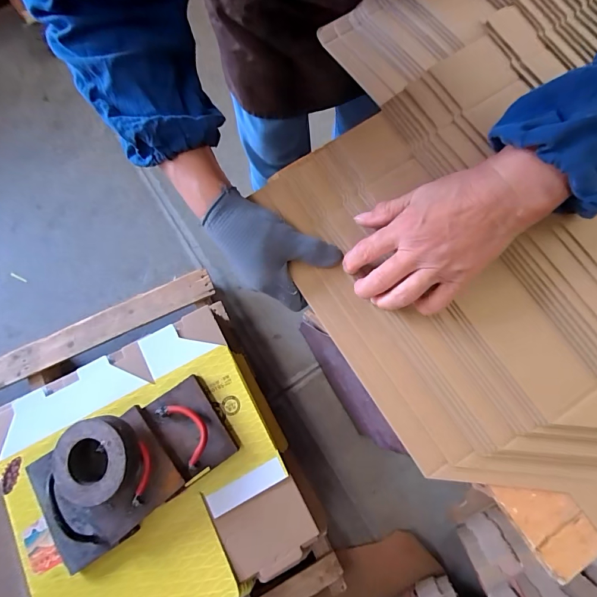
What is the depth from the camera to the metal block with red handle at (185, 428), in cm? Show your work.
Opposite edges: (167, 391), (217, 466)
True span across the line of sight ≈ 19.5 cm
Span in pixels = √((217 - 167)² + (466 - 391)²) = 90 px
Focal length ≈ 370 px
Distance = focal length · true span / span in pixels = 370 · 19.5 / 90 = 80.2 cm
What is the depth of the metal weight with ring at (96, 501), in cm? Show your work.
Opposite edges: (44, 520), (163, 446)
True span across the line of sight ≈ 28.2 cm
Span in pixels = √((163 - 44)² + (520 - 446)²) = 140 px
Distance = focal length · true span / span in pixels = 370 · 28.2 / 140 = 74.5 cm
